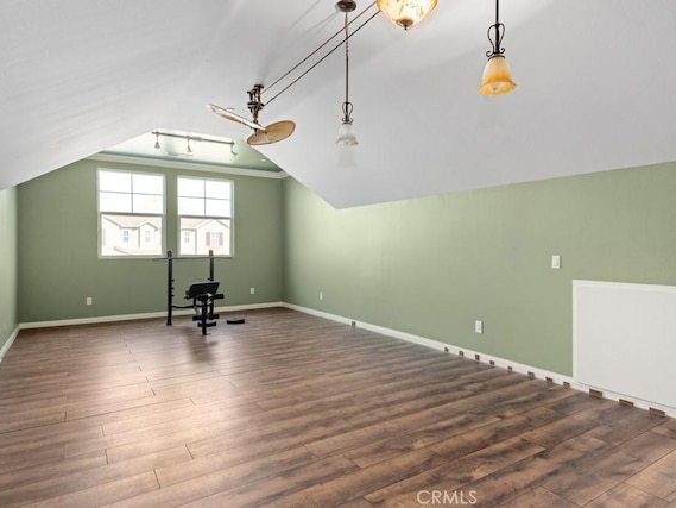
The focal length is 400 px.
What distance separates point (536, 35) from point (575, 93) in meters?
0.56

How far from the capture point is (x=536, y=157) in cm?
360

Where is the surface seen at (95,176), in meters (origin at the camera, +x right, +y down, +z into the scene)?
(-4.18, -1.33, 7.01)

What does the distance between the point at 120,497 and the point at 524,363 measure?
3615 mm

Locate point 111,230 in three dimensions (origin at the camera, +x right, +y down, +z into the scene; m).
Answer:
(-4.01, -0.42, 7.18)

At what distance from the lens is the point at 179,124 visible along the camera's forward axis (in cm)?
462

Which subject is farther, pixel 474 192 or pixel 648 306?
pixel 474 192

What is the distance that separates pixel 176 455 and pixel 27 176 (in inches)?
144

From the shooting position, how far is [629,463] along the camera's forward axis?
2337 mm

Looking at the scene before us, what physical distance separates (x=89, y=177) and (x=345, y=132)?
19.8ft

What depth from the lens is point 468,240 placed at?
183 inches

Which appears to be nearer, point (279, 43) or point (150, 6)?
point (150, 6)

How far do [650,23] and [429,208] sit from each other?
313 cm

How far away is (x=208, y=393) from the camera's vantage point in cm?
353

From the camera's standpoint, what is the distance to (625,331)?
3.28 meters

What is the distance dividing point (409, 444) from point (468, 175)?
2859 millimetres

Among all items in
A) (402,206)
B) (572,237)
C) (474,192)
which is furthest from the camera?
(402,206)

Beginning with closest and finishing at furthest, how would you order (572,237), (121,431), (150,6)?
(150,6)
(121,431)
(572,237)

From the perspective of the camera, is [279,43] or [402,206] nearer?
[279,43]

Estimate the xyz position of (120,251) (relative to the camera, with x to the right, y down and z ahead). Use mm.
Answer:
(-3886, -44, 7262)

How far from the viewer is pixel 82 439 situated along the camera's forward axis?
2681 millimetres

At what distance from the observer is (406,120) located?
149 inches

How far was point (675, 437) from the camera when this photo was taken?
267 centimetres
